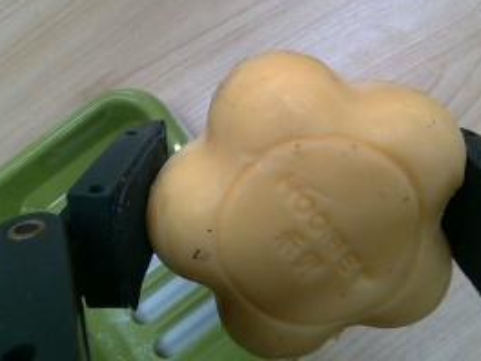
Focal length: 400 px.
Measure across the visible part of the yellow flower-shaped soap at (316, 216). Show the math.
Physical span: about 5.7 cm
Edges: (164, 169), (451, 258)
Apparent span = sqrt((451 - 164)^2 + (258 - 169)^2) = 300 px
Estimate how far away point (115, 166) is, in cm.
7.5
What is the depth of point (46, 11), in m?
0.206
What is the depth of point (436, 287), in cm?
7.1
